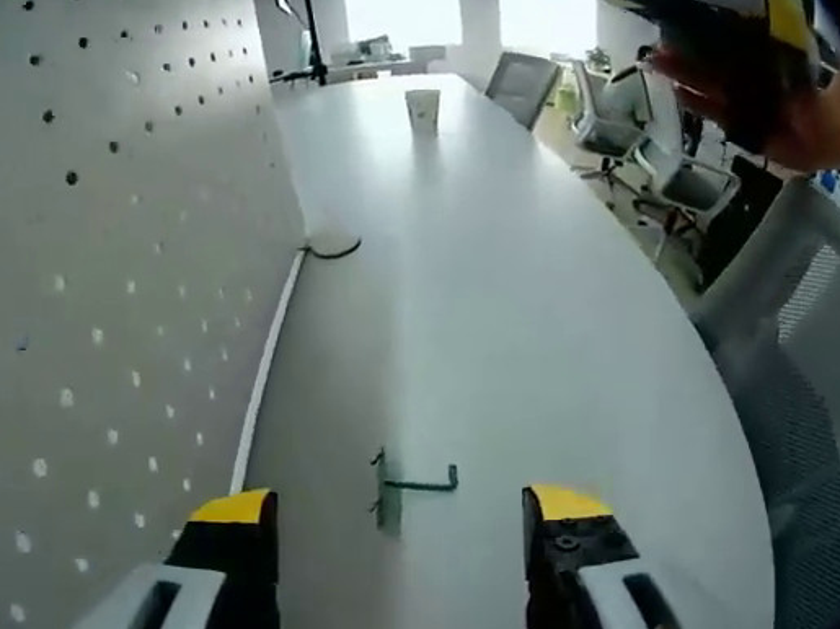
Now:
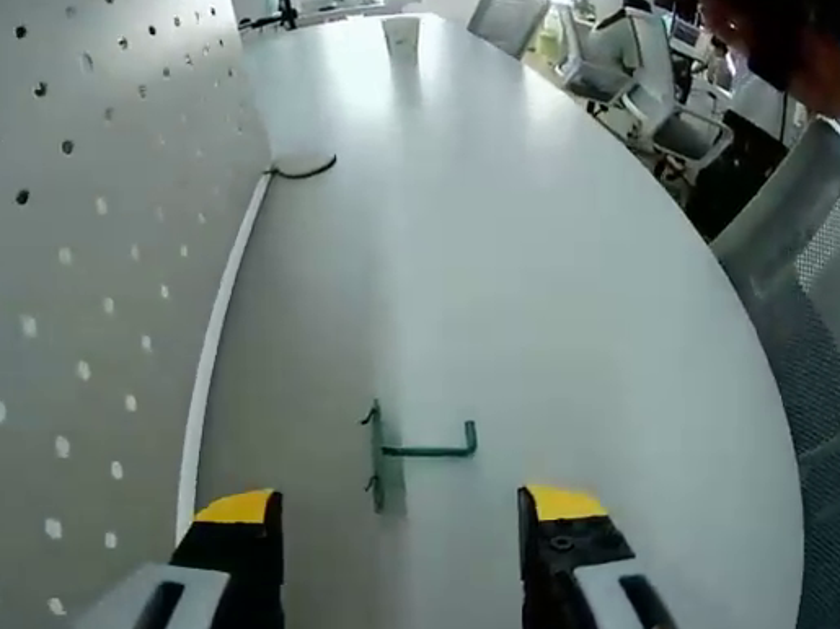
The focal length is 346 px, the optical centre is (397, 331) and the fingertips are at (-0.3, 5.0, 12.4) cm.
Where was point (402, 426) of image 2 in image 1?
[403, 464]
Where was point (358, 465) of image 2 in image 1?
[367, 493]
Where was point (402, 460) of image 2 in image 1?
[401, 491]
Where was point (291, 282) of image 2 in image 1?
[321, 352]
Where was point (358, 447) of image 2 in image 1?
[366, 478]
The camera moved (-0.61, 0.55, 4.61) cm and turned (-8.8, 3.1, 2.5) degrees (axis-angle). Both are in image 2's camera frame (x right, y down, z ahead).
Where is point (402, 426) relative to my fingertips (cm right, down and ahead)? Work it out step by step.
Match in image 1: (403, 464)
Lens distortion: too large to triangulate
Depth by eye ≈ 13.9 cm
Right of the camera = (x − centre x) × depth ÷ focal length = (402 − 397) × 13.9 ÷ 346 = 0.2 cm
Down from the camera = (y − centre y) × depth ÷ focal length = (426 − 331) × 13.9 ÷ 346 = 3.8 cm
From the fingertips = (right, down, depth) − fingertips = (0.2, 3.8, 13.9) − (-0.3, 5.0, 12.4) = (0.5, -1.2, 1.5) cm
Between the fingers? maybe
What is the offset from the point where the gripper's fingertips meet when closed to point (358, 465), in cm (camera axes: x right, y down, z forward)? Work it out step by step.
Match in image 1: (367, 493)
Lens distortion: too large to triangulate
Depth by eye ≈ 13.1 cm
Right of the camera ≈ -1.6 cm
Down from the camera ≈ 5.4 cm
From the fingertips = (right, down, depth) − fingertips = (-1.6, 5.4, 13.1) − (-0.3, 5.0, 12.4) = (-1.3, 0.4, 0.7) cm
Between the fingers? maybe
